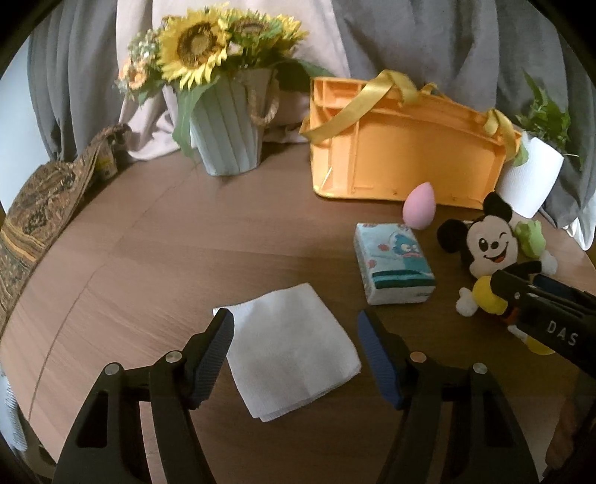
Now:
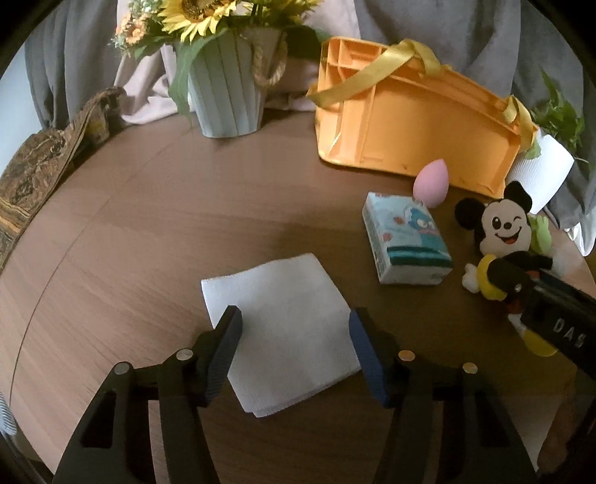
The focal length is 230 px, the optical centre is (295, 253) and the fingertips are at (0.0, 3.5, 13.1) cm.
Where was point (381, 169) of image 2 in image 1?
[372, 197]
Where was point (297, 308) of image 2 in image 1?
[294, 330]
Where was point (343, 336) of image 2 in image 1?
[335, 351]
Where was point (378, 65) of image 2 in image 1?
[360, 101]
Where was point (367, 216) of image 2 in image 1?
[357, 245]
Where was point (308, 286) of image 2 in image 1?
[304, 311]
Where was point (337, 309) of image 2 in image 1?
[330, 329]
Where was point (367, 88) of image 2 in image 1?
[351, 124]
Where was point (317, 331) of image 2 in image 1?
[312, 348]
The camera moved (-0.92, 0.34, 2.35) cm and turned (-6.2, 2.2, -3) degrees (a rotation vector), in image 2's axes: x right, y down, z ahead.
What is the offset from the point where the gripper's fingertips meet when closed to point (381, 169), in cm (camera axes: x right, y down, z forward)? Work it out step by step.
In image 1: (372, 197)
Lens distortion: too large to triangulate
Estimated depth: about 22.4 cm
Right of the camera: about 9.4 cm
Down from the camera: about -9.0 cm
Offset = (right, down, depth) - fingertips = (9.4, -9.0, 22.4) - (0.0, 3.5, 13.1) = (9.4, -12.5, 9.3) cm
If I closed now, would that point be between the fingertips? no
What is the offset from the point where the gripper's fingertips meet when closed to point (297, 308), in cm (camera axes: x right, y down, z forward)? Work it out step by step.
In image 1: (294, 330)
Lens distortion: small
Corrected for the turn = (294, 330) rotated by (6.2, -2.2, 3) degrees = (282, 303)
Disparity in x = 282 - 297 = -15 px
Pixels from centre = 282 - 295 = -13 px
Depth = (focal length * move right - pixels from centre * move ahead) / disparity = (230 * (-0.92) - (-13) * 2.35) / (-15) = (-211.6 - (-30.55)) / (-15) = -181.05 / (-15) = 12.1 cm
Right of the camera = (x - centre x) * depth / focal length = (297 - 295) * 12.1 / 230 = 0.1 cm
Down from the camera = (y - centre y) * depth / focal length = (308 - 253) * 12.1 / 230 = 2.9 cm
Offset = (right, down, depth) - fingertips = (0.1, 2.9, 12.1) - (0.0, 3.5, 13.1) = (0.1, -0.6, -1.0) cm
If I closed now, would that point be between the fingertips? yes
